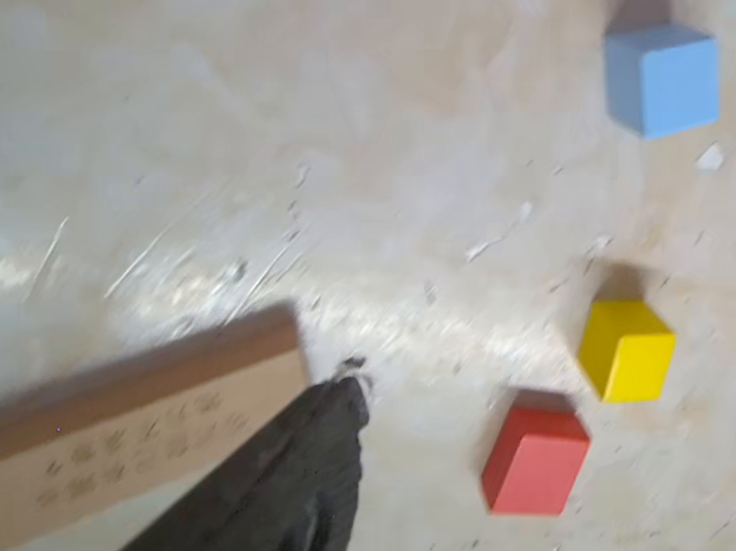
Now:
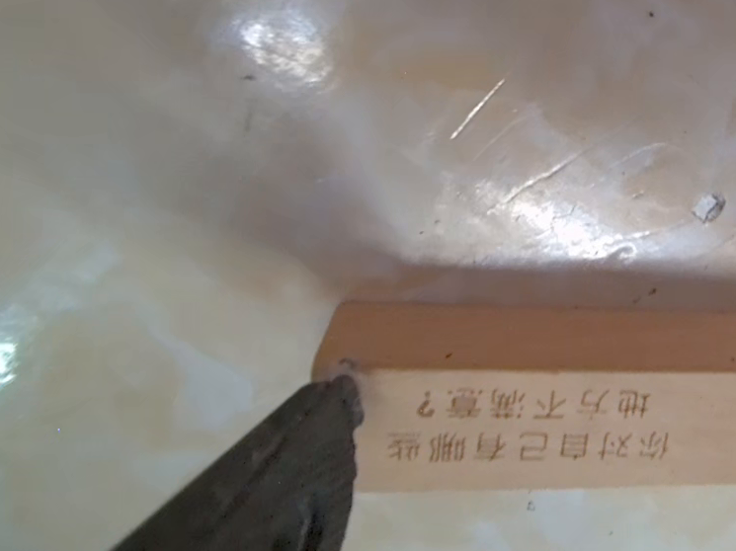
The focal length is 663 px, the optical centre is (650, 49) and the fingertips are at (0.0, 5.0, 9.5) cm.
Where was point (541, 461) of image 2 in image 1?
[156, 466]
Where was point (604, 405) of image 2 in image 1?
[186, 413]
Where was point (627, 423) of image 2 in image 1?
[209, 417]
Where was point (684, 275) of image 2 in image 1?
[239, 316]
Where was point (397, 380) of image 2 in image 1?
[22, 460]
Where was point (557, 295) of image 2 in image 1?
[146, 364]
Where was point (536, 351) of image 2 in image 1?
[127, 400]
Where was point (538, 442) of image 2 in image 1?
[149, 455]
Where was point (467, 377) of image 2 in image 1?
[76, 436]
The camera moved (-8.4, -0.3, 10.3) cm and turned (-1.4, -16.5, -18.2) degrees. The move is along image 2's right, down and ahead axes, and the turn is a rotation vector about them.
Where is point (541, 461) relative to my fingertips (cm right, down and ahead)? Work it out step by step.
Match in image 1: (156, 466)
Lens distortion: small
With the camera's turn undone = (156, 466) rotated by (1.4, 16.5, 18.2) degrees = (328, 261)
Parallax in x = 328 - 541 = -213 px
Pixels from centre = 328 - 650 = -322 px
Depth = (focal length · move right - pixels from centre · move ahead) / parallax = (663 · (-8.4) - (-322) · 10.3) / (-213) = (-5569.2 - (-3316.6)) / (-213) = -2252.6 / (-213) = 10.6 cm
Right of the camera ≈ -1.7 cm
Down from the camera ≈ 6.2 cm
From the fingertips = (right, down, depth) - fingertips = (-1.7, 6.2, 10.6) - (0.0, 5.0, 9.5) = (-1.7, 1.2, 1.1) cm
Between the fingers? maybe
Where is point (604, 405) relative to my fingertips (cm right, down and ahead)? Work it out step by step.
Match in image 1: (186, 413)
Lens distortion: small
With the camera's turn undone = (186, 413) rotated by (1.4, 16.5, 18.2) degrees = (360, 230)
Parallax in x = 360 - 604 = -244 px
Pixels from centre = 360 - 650 = -290 px
Depth = (focal length · move right - pixels from centre · move ahead) / parallax = (663 · (-8.4) - (-290) · 10.3) / (-244) = (-5569.2 - (-2987)) / (-244) = -2582.2 / (-244) = 10.6 cm
Right of the camera ≈ -0.7 cm
Down from the camera ≈ 5.3 cm
From the fingertips = (right, down, depth) - fingertips = (-0.7, 5.3, 10.6) - (0.0, 5.0, 9.5) = (-0.7, 0.3, 1.1) cm
Between the fingers? maybe
